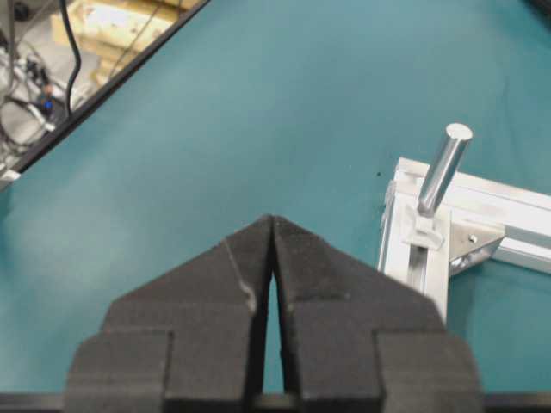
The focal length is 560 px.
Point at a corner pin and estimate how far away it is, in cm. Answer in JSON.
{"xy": [443, 172], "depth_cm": 25.4}
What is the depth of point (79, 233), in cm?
28.7
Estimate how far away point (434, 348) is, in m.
0.08
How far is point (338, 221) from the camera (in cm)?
31.4
